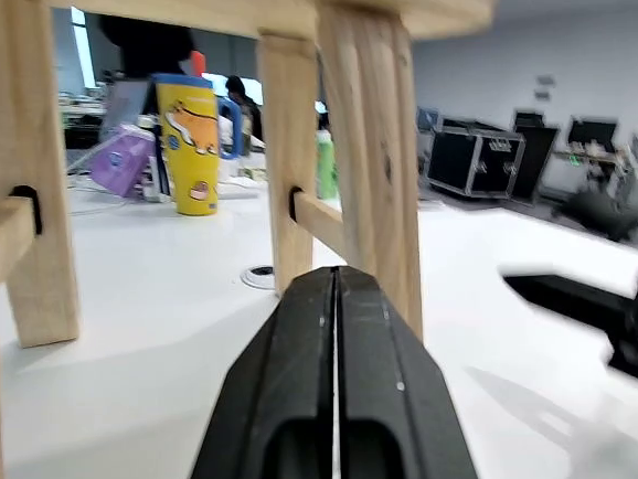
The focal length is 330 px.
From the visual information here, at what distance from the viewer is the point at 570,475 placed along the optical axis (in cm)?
17.3

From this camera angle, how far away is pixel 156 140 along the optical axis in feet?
1.92

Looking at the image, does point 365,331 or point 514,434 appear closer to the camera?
point 365,331

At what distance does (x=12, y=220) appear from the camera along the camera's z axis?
16.0cm

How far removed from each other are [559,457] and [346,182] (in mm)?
200

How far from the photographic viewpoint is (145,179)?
63.0 cm

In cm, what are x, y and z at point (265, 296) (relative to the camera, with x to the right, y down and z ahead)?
(-5.3, 5.7, 33.3)

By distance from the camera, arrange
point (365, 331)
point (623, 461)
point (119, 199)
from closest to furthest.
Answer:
point (365, 331) → point (623, 461) → point (119, 199)

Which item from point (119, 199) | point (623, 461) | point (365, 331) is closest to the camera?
point (365, 331)

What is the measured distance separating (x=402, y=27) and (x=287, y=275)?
19.2 cm

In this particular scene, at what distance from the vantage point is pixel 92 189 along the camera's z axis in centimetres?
67.6

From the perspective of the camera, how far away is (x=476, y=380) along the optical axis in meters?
0.24

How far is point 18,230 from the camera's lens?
0.545 feet

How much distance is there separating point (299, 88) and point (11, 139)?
169 millimetres

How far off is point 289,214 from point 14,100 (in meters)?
0.17

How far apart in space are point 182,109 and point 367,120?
0.47 m

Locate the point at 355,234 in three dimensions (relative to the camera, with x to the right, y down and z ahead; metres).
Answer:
(0.017, -0.002, 0.150)

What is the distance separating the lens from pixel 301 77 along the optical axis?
242mm

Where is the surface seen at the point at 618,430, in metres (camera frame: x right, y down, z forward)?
(0.197, 0.126, 0.206)

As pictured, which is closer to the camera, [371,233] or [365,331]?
[365,331]

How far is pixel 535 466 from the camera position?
0.18 meters

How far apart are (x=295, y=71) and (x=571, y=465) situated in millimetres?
298

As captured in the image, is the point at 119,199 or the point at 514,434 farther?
the point at 119,199
